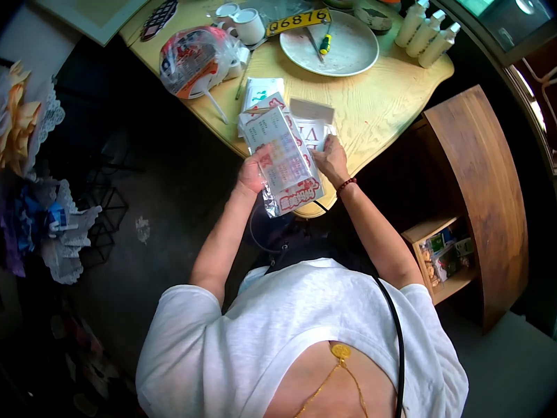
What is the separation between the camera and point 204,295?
289 millimetres

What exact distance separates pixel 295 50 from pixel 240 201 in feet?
1.667

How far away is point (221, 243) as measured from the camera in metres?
0.397

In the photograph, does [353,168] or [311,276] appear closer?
[311,276]

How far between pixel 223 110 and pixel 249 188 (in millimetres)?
304

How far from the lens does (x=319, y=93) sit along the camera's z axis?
550mm

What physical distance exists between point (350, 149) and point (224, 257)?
0.424 m

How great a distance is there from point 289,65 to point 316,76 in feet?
0.293

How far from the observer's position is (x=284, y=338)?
0.623 feet

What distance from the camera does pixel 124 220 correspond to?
60.30 inches

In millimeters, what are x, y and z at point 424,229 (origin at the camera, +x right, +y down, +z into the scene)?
(453, 65, 552)

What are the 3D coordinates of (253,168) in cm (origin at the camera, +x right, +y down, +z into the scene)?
(-5.3, -8.6, 45.3)

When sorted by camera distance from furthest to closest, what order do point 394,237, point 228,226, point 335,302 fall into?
point 228,226 → point 394,237 → point 335,302

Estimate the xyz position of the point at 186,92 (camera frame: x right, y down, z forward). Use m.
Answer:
(-0.290, -0.362, 0.551)

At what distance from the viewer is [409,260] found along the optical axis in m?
0.298

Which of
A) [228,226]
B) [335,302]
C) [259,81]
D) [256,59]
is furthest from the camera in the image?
[256,59]

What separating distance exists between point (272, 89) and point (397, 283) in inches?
20.62

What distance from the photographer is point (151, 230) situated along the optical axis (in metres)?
1.497

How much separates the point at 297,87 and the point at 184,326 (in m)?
0.625

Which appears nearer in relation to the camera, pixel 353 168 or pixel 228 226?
pixel 228 226

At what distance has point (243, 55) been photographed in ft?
1.748

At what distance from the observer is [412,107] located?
520 millimetres

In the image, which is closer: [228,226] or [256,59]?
[228,226]
